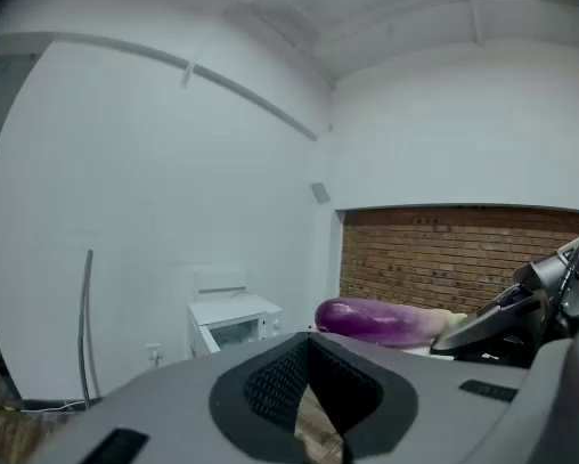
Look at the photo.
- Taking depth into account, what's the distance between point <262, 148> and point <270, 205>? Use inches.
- Close to 16.8 in.
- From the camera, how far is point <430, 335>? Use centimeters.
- 11.2 cm.
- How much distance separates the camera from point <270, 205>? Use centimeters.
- Depth: 127.0 cm.
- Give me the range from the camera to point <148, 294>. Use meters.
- It's 0.729 m away.
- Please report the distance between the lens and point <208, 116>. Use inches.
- About 37.2 in from the camera.
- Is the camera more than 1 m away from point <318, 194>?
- yes
